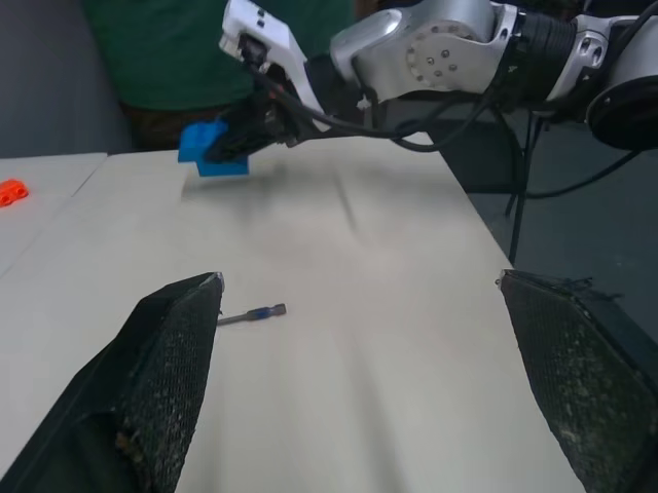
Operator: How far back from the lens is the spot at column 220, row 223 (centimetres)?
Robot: 37.0
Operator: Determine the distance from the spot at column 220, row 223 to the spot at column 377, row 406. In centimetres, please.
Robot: 22.3
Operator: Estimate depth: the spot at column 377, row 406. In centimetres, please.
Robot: 22.1
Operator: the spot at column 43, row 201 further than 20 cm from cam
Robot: Yes.
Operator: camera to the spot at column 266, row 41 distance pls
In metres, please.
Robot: 0.294
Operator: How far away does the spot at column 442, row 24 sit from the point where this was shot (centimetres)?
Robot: 27.5
